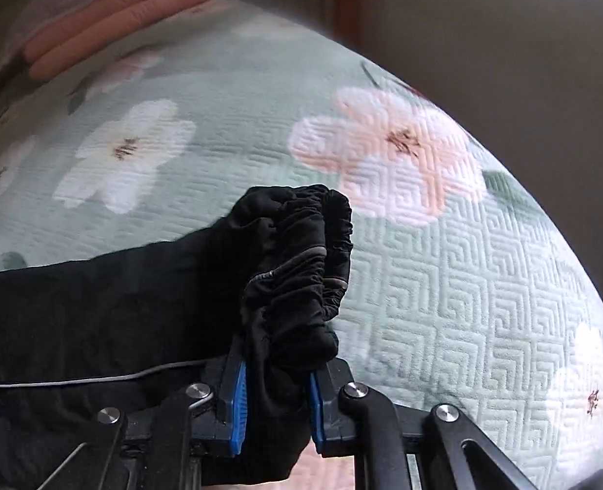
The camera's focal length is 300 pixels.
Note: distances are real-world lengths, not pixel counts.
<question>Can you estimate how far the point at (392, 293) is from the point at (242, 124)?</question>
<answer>approx. 23.7 cm</answer>
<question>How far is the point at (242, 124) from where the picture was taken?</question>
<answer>approx. 31.1 cm</answer>
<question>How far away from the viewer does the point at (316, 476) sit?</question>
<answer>approx. 14.5 cm</answer>
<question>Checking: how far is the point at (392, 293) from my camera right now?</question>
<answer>approx. 20.7 cm</answer>
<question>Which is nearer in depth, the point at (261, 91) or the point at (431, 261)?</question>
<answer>the point at (431, 261)</answer>
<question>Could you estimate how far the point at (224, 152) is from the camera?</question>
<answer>approx. 28.9 cm</answer>
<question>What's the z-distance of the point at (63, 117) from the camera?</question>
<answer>approx. 38.2 cm</answer>
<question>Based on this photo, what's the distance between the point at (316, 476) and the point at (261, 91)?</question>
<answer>approx. 40.1 cm</answer>
